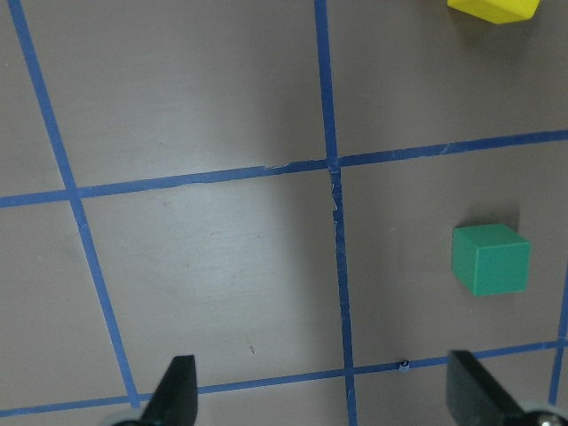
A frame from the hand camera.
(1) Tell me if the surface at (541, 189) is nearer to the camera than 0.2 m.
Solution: no
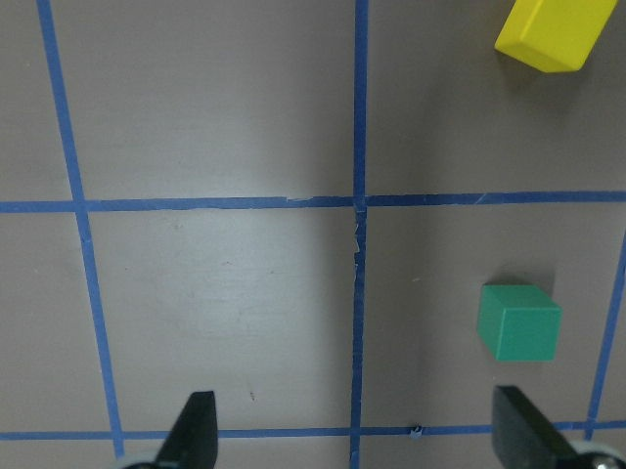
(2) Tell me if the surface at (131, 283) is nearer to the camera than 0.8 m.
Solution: yes
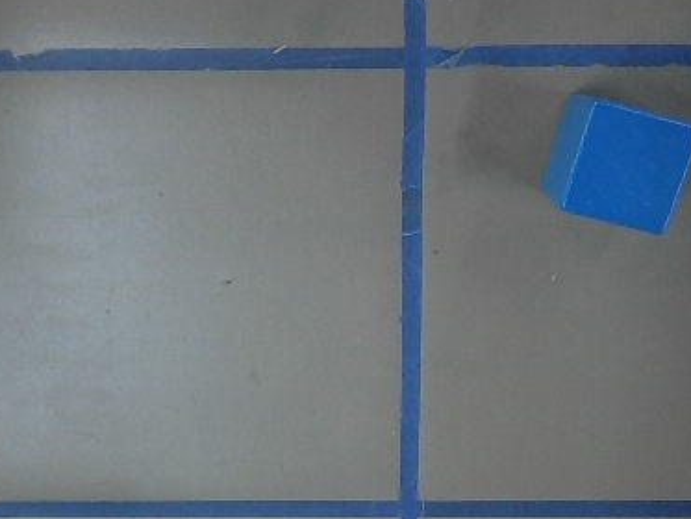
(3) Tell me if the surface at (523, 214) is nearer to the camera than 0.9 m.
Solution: yes
